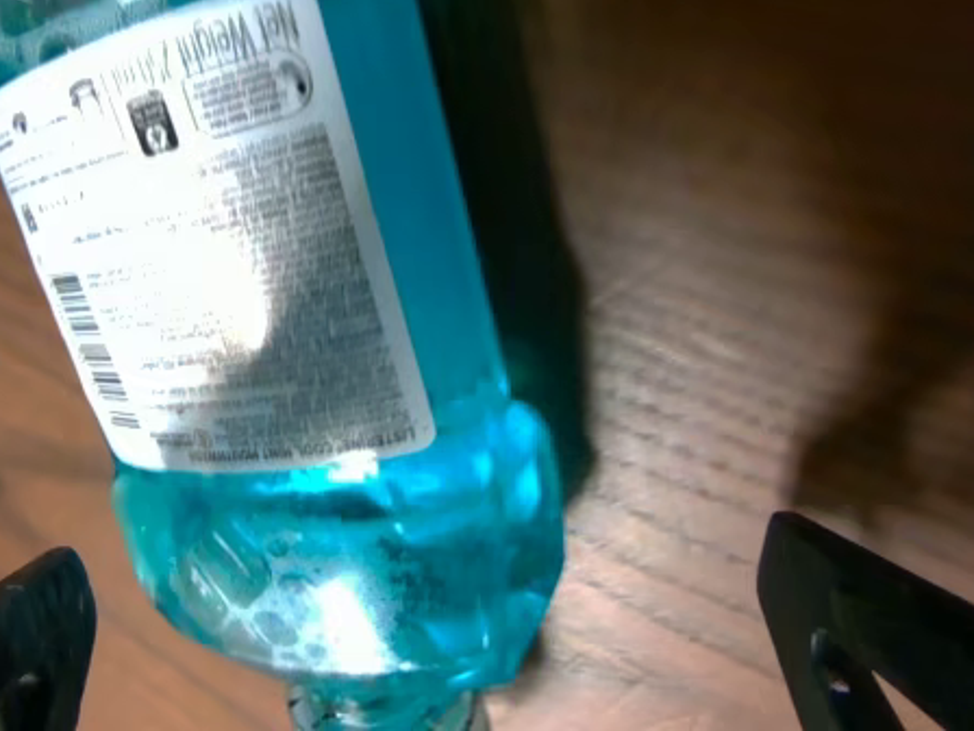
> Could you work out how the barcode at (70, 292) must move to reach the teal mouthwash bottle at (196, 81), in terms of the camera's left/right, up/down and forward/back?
right: 2.2 cm, up: 2.1 cm, back: 1.8 cm
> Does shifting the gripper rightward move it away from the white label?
yes
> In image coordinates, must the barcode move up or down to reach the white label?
up
